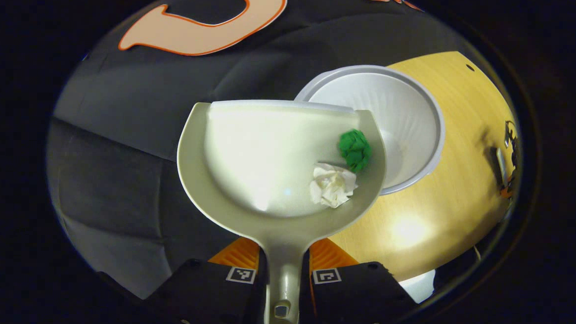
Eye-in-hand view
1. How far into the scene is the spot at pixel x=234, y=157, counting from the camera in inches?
5.7 inches.
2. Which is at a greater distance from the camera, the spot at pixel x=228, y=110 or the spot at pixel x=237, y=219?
The spot at pixel x=228, y=110.
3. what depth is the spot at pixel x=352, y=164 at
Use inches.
5.8 inches.
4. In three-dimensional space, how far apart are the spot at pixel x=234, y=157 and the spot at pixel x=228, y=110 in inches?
2.2 inches.
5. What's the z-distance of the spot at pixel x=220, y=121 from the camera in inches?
5.7 inches.
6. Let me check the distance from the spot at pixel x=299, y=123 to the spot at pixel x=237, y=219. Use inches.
4.5 inches.
